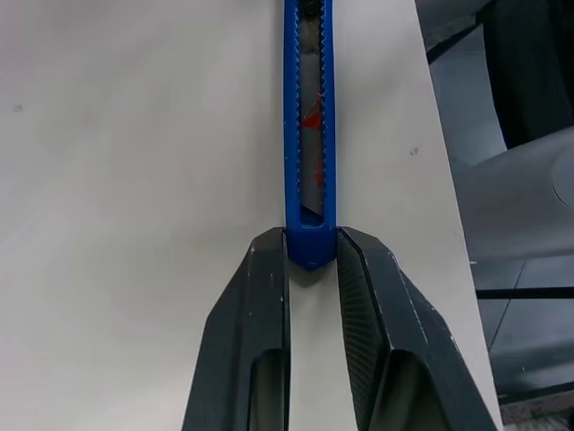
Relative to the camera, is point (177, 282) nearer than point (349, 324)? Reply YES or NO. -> NO.
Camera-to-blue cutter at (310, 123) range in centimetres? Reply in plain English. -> I'd say 10.6 cm.
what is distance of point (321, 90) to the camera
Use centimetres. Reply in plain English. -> Depth: 10.6 cm.
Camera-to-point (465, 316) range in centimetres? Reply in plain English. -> The depth is 10.3 cm.
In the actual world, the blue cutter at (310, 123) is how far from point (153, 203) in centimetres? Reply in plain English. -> About 5.1 cm, straight-line.
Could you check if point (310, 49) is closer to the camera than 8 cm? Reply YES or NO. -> NO.
